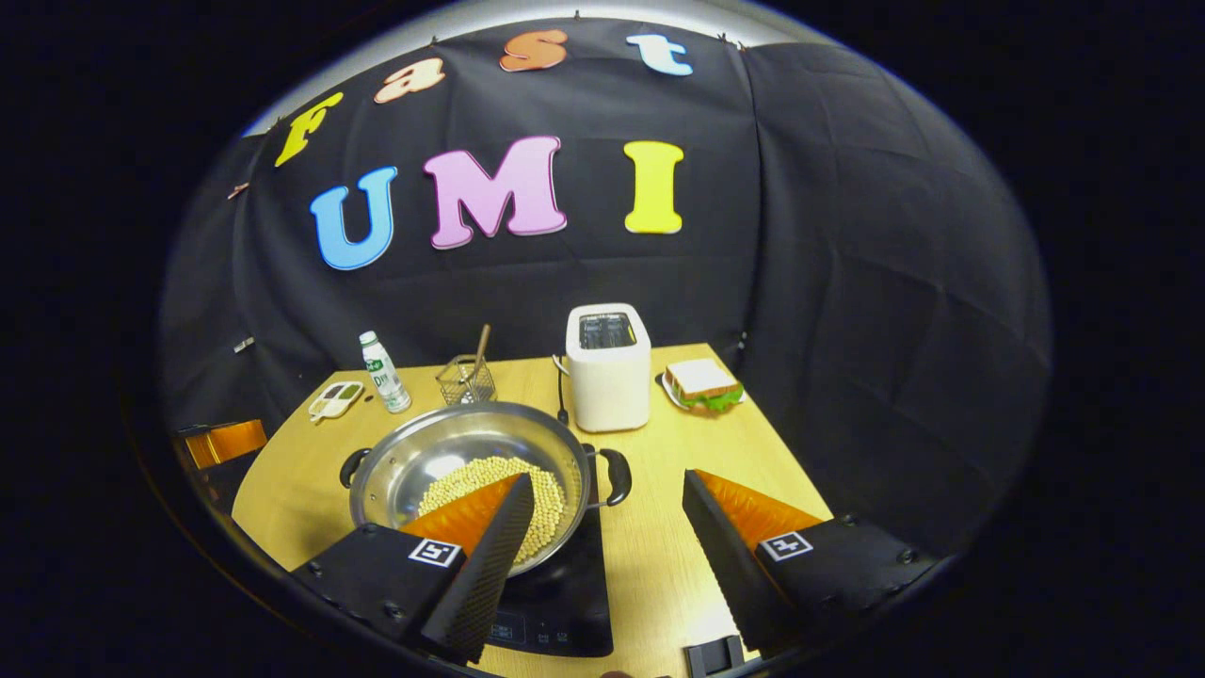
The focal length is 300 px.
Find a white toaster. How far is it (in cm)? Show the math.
Location: (608, 349)
Opposite edges: (567, 370), (650, 364)
Apparent span = √((650 - 567)² + (370 - 364)²) = 83 px
Physical span ≈ 12.1 cm
Depth = focal length × physical span / apparent span = 300 × 12.1 / 83 = 43.7 cm
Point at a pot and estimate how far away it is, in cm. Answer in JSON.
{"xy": [457, 434], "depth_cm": 37.7}
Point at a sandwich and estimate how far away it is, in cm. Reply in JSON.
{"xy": [700, 384], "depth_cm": 50.7}
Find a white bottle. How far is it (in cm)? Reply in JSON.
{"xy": [382, 373], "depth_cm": 51.7}
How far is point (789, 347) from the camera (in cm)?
83.0
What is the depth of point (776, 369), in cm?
89.1
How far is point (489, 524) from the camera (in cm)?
8.5
